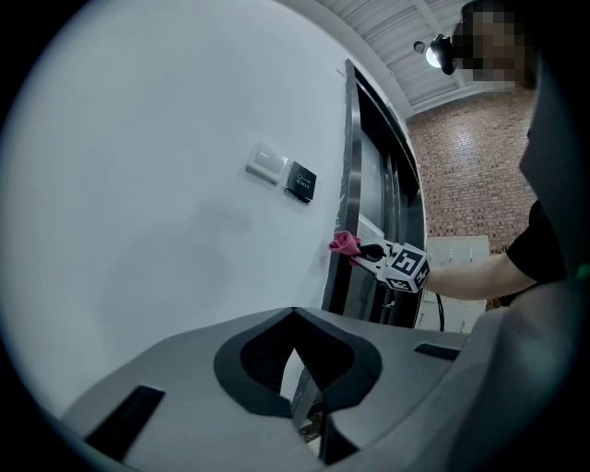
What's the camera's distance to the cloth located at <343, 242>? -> around 355mm
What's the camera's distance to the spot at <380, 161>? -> around 1260mm
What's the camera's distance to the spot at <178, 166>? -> around 204mm
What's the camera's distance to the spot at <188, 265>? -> around 212mm
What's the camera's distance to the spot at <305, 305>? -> around 350mm
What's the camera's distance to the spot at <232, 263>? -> around 258mm
